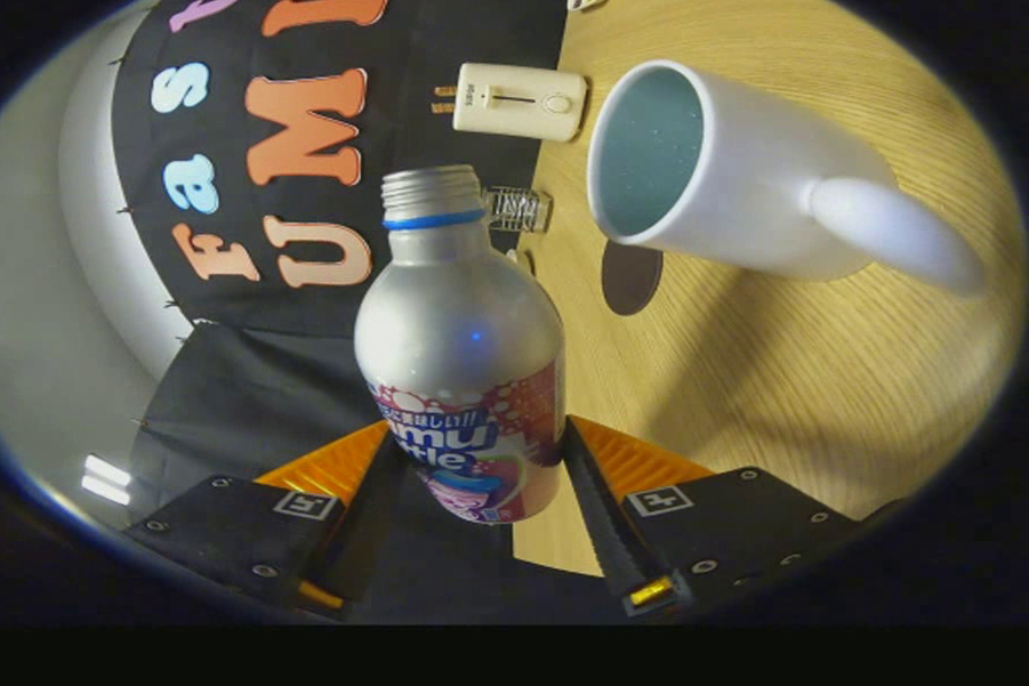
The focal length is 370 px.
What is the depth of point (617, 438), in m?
0.11
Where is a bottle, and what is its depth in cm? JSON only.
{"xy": [459, 329], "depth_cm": 9.4}
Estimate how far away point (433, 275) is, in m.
0.10
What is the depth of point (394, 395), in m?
0.10
